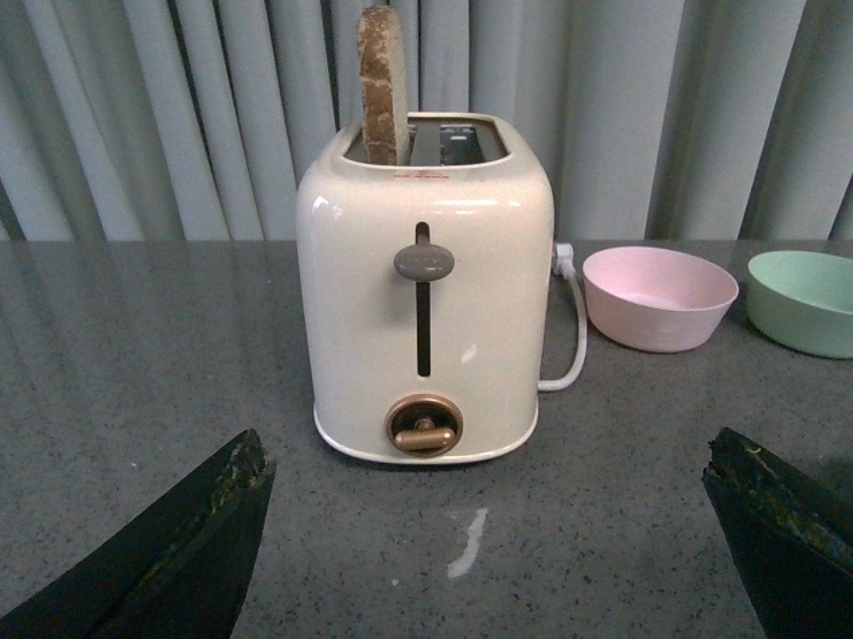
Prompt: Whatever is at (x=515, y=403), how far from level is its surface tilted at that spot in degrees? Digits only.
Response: 88

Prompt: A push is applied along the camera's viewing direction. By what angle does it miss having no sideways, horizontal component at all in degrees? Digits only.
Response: 61

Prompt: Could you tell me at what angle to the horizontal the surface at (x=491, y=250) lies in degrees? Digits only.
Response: 82

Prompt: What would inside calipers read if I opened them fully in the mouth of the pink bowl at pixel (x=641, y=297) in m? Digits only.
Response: 0.113

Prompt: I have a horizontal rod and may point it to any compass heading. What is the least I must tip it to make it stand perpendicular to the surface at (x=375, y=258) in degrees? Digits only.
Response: 8

